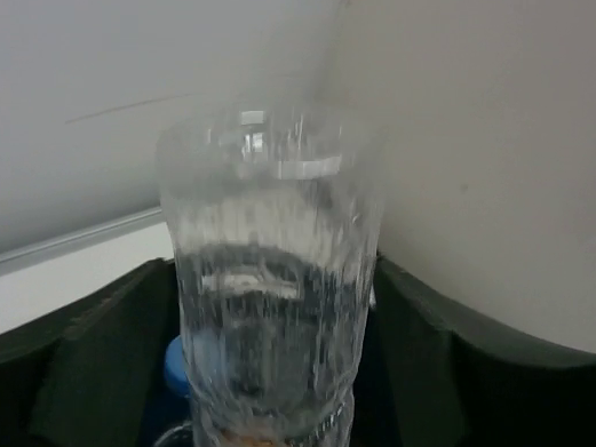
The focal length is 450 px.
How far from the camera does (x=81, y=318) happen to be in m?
0.095

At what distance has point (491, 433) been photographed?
0.067m

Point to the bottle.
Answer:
(268, 286)

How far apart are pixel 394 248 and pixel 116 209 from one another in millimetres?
405

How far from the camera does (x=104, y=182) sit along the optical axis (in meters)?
0.574

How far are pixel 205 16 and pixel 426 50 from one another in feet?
0.855

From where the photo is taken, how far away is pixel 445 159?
0.556 metres

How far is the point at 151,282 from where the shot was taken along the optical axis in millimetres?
133

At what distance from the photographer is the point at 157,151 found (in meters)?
0.592

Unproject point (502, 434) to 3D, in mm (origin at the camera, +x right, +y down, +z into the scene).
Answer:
(29, 30, 64)

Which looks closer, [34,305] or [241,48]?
[34,305]

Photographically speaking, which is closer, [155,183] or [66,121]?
[66,121]

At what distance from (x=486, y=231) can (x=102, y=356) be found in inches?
20.38

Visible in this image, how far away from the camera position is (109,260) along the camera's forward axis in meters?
0.544

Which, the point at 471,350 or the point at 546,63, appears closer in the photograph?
the point at 471,350

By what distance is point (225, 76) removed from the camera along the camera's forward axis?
57.5 cm

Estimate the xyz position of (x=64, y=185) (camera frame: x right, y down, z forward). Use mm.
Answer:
(-286, -46, 540)

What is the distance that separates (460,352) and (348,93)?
61.8 cm
